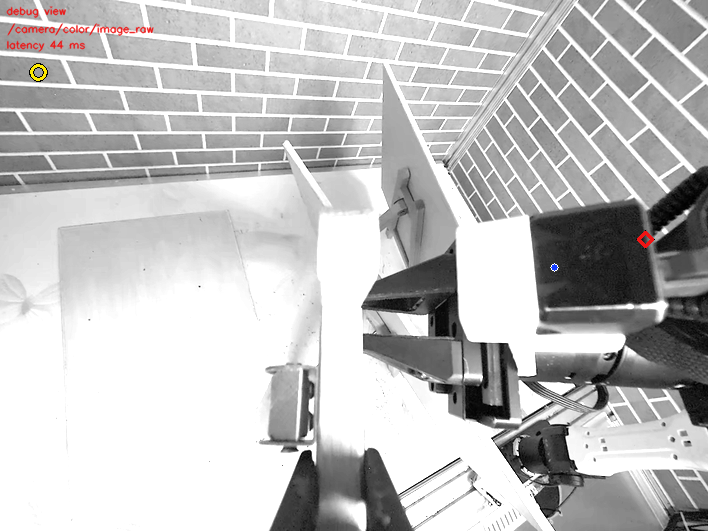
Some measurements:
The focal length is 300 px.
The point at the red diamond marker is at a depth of 7.8 cm.
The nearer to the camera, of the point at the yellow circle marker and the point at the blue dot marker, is the point at the blue dot marker.
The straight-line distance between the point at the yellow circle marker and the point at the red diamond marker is 71.5 cm.
